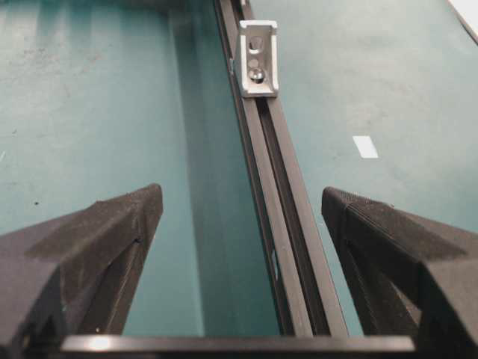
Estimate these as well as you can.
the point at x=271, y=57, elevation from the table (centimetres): 4.9
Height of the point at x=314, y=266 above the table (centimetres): 4.1
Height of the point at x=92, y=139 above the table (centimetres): 0.0
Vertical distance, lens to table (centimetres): 18.6
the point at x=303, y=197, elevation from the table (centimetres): 3.9
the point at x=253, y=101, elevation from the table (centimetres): 3.7
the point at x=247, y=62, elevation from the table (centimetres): 4.3
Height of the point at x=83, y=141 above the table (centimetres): 0.0
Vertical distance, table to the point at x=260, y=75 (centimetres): 4.1
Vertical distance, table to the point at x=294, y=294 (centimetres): 4.0
